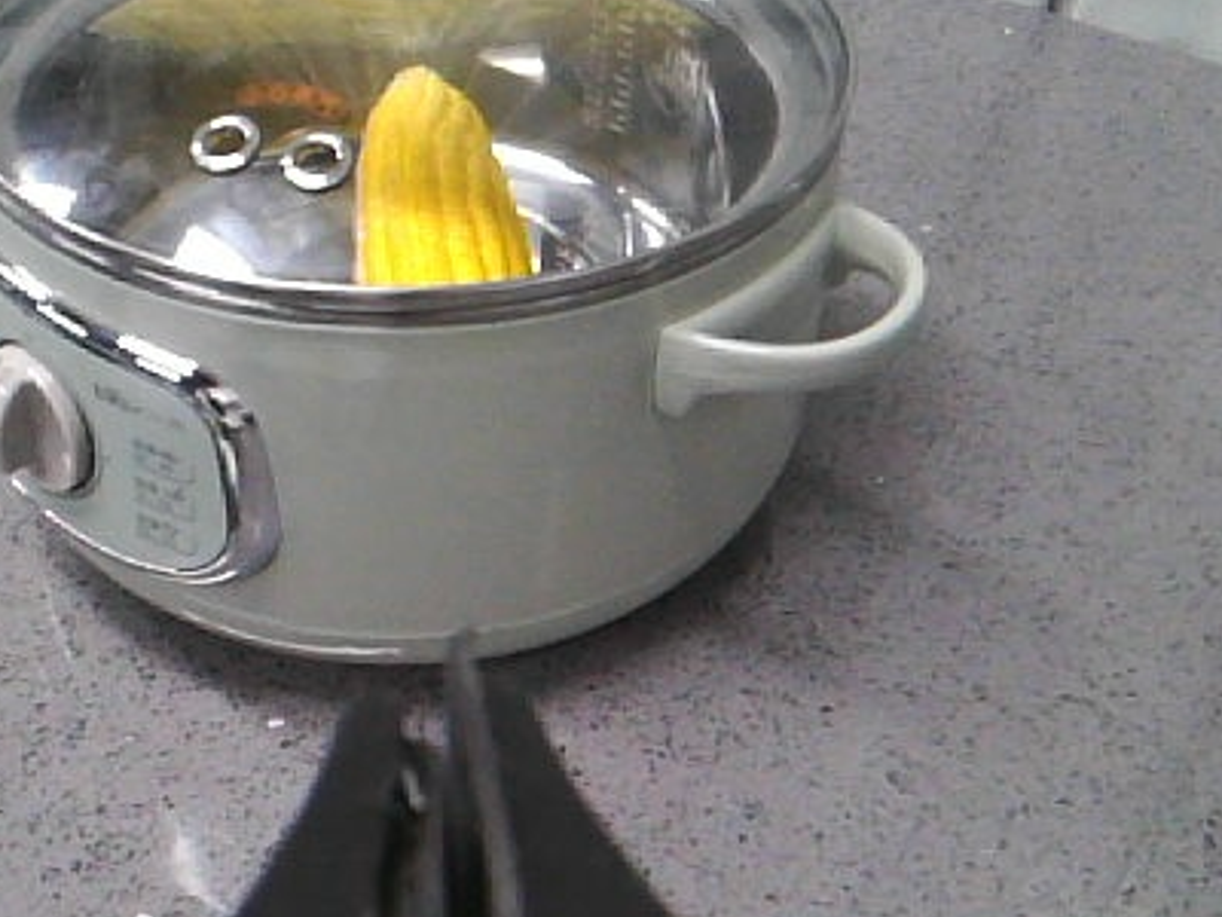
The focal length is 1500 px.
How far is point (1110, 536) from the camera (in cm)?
45.6
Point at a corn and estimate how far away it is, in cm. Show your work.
Position in the image: (441, 221)
Edge pixels: (359, 179), (502, 172)
Apparent size = sqrt((502 - 359)^2 + (179 - 172)^2) = 143 px
True size: about 3.8 cm
Distance = focal length * true size / apparent size = 1500 * 3.8 / 143 = 39.9 cm
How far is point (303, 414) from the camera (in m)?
0.332
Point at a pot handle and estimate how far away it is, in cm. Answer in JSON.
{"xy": [701, 365], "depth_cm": 33.7}
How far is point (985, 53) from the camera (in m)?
0.677
